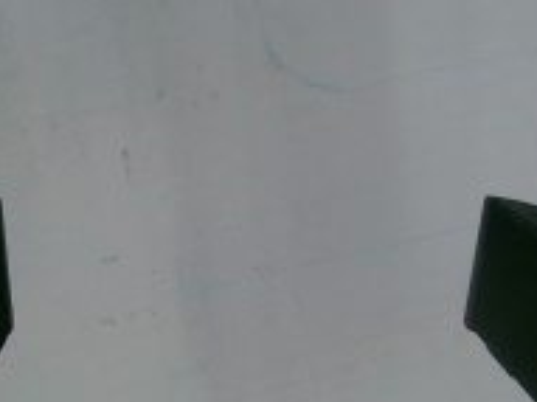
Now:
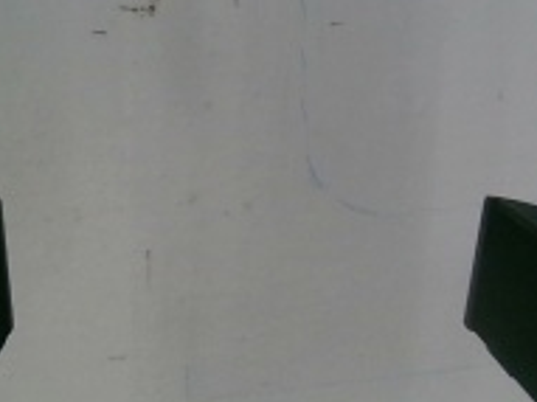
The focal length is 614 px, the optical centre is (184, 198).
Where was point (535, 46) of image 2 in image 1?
out of view
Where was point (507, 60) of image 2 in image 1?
out of view
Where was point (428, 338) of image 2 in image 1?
[408, 207]
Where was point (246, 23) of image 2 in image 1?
out of view
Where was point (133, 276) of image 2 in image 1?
[114, 177]
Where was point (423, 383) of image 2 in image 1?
[409, 252]
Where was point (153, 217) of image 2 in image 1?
[125, 117]
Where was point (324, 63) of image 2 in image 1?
out of view
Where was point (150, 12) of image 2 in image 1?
out of view
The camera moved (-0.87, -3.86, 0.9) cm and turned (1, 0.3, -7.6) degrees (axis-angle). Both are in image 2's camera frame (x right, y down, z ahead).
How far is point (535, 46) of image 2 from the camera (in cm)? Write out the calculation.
Match in image 1: out of view, so can't triangulate
Depth by eye ≈ 24.1 cm
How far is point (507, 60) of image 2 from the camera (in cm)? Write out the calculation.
Match in image 1: out of view, so can't triangulate
Depth by eye ≈ 24.1 cm
